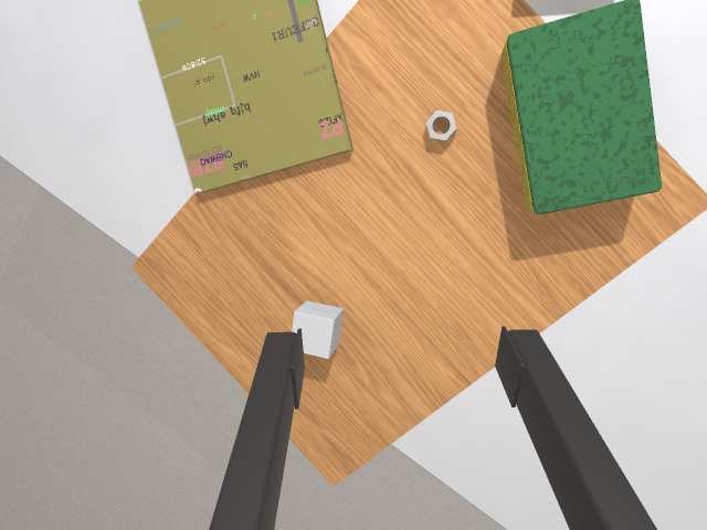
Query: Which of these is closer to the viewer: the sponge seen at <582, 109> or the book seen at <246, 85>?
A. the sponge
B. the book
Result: A
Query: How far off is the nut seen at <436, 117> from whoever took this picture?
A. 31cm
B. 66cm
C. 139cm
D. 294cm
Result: A
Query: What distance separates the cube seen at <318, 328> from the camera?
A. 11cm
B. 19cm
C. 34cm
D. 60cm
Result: C
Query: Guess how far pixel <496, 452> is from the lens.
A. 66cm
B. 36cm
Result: B
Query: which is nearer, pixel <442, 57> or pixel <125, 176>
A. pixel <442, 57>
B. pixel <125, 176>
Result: A
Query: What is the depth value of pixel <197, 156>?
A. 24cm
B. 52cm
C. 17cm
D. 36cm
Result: D
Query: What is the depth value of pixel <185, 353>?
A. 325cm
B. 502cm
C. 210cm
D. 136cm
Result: D
